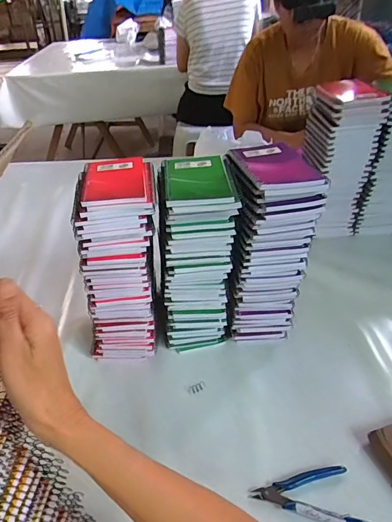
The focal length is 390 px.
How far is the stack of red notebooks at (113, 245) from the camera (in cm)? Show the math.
Opposite edges: (113, 160), (113, 359)
Actual size ≈ 30.6 cm
Size in the image = 359 − 160 = 199 px
Distance = focal length × actual size / size in the image = 390 × 30.6 / 199 = 60.0 cm
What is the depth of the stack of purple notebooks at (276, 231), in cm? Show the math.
Opposite edges: (276, 144), (280, 339)
Actual size ≈ 30.4 cm
Size in the image = √((280 − 276)² + (339 − 144)²) = 195 px
Distance = focal length × actual size / size in the image = 390 × 30.4 / 195 = 60.8 cm
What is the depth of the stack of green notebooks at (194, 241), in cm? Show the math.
Opposite edges: (198, 156), (203, 347)
Actual size ≈ 28.9 cm
Size in the image = √((203 − 198)² + (347 − 156)²) = 191 px
Distance = focal length × actual size / size in the image = 390 × 28.9 / 191 = 59.0 cm
